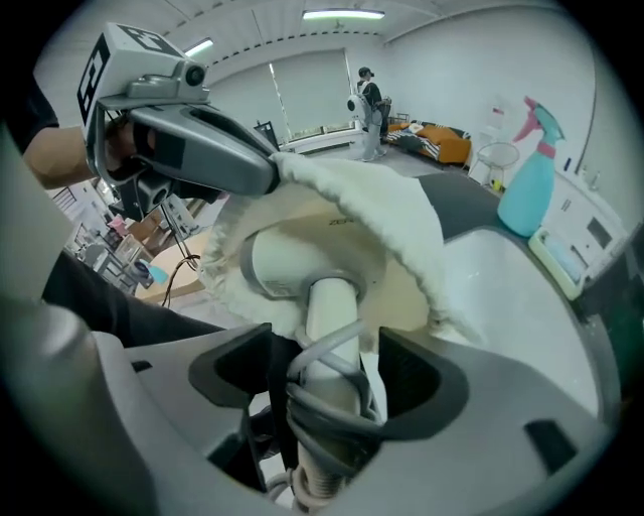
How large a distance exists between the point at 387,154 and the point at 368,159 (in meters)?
0.464

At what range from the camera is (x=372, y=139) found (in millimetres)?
2469

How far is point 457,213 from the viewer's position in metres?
0.199

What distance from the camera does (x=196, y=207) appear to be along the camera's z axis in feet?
9.245

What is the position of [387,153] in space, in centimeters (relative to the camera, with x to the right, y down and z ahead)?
(131.7, -208.9, 268.1)

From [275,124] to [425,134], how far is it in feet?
11.194

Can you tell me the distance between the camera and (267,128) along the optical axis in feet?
8.405

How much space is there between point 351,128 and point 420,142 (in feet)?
7.537

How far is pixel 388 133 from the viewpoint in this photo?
2.753 meters

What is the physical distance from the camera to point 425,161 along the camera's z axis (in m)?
2.184

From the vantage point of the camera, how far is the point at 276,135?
129.17 inches

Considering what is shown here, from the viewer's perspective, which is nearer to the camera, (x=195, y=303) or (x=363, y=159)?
(x=195, y=303)

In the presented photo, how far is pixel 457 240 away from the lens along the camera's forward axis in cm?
17.4

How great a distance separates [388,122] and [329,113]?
1511 mm

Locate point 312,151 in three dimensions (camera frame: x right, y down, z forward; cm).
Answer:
(-31.9, -279.9, 367.6)

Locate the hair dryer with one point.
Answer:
(293,271)

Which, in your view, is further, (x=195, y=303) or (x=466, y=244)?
(x=195, y=303)

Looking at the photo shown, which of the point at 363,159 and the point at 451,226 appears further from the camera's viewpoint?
the point at 363,159
